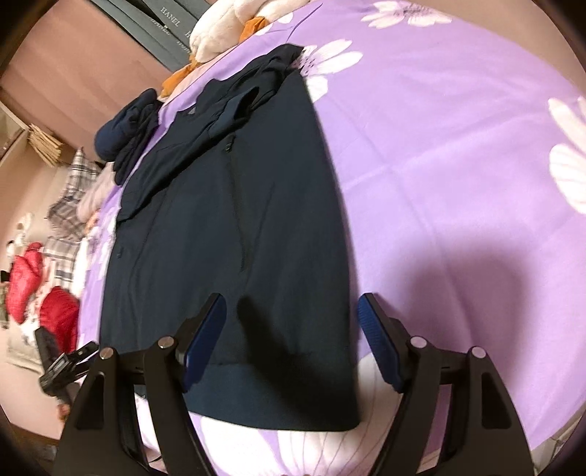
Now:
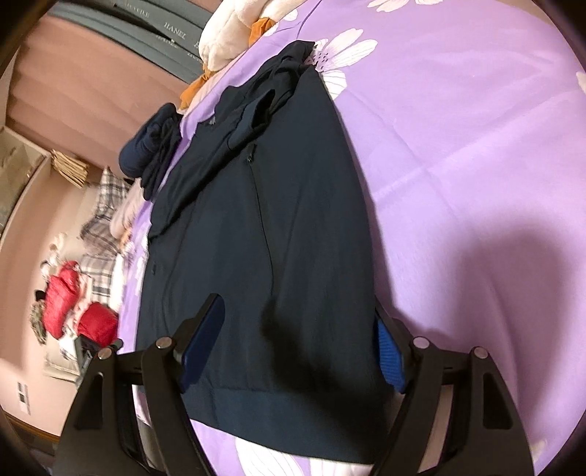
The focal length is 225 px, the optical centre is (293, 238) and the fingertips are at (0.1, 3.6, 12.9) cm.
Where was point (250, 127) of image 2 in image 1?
[232, 119]
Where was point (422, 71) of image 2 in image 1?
[398, 85]
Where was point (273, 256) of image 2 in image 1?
[244, 241]
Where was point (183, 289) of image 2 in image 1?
[150, 270]
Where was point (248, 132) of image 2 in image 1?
[229, 124]
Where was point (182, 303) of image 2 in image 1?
[150, 288]
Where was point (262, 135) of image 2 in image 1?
[241, 128]
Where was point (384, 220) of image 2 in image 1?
[350, 209]
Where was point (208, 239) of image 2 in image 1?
[178, 222]
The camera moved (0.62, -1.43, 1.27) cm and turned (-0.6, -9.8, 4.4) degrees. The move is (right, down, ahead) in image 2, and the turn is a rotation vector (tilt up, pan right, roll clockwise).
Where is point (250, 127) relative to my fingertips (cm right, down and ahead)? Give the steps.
In image 1: (232, 119)
Lens distortion: too large to triangulate
Depth ≈ 26.7 cm
Right of the camera ≈ -5.7 cm
Down from the camera ≈ -14.8 cm
From the fingertips = (right, down, depth) − fingertips = (-5.7, -14.8, 26.7) − (0.1, 3.6, 12.9) = (-5.8, -18.4, 13.8) cm
If I closed now, would that point be between the fingertips? no
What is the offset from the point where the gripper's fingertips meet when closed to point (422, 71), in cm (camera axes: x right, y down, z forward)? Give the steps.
In image 1: (398, 85)
Lens distortion: too large to triangulate
Depth ≈ 12.6 cm
Right of the camera ≈ 10.8 cm
Down from the camera ≈ -14.2 cm
From the fingertips = (right, down, depth) − fingertips = (10.8, -14.2, 12.6) − (0.1, 3.6, 12.9) = (10.7, -17.8, -0.3) cm
If I closed now, would that point be between the fingertips? no
